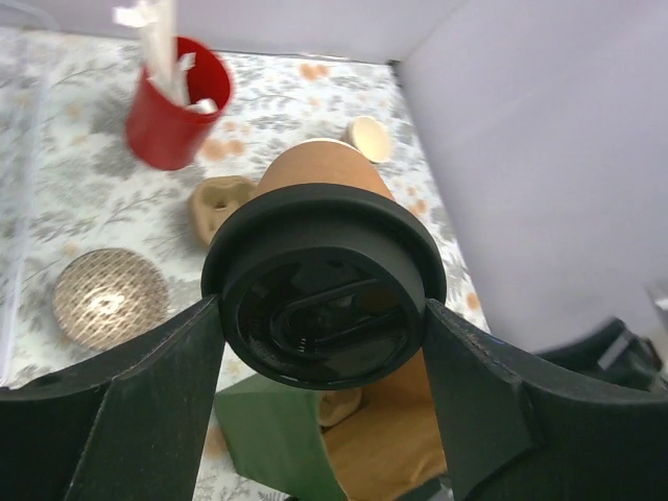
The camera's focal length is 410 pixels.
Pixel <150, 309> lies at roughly 50.1 centimeters from the camera.
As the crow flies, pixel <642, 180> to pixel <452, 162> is 36.6 centimeters.
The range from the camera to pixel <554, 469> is 6.3 centimeters.
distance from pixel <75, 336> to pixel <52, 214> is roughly 16.8 centimeters
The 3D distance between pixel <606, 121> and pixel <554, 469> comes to 81.5 centimeters.
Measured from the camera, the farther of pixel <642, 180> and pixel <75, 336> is pixel <642, 180>.
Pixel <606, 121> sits 69.3 centimeters from the camera.
